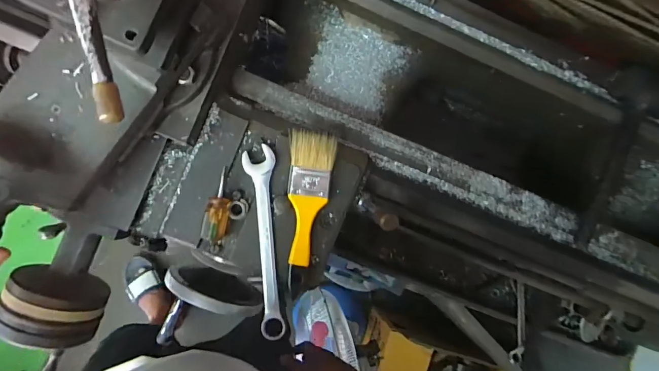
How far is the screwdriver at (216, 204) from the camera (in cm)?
44.7
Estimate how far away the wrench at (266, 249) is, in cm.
45.8
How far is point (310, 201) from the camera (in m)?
0.45
